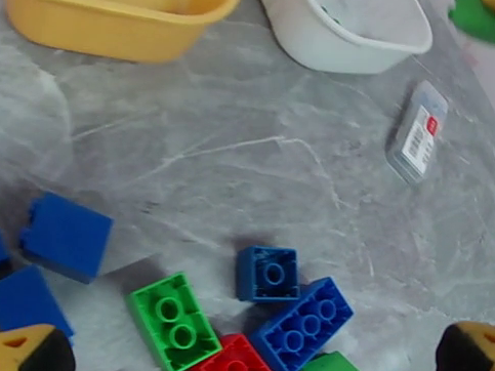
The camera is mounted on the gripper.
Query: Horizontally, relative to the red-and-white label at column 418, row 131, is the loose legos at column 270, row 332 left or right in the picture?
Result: left
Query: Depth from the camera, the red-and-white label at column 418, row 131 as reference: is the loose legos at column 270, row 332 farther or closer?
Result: closer
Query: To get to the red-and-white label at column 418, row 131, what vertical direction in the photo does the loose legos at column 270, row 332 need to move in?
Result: up
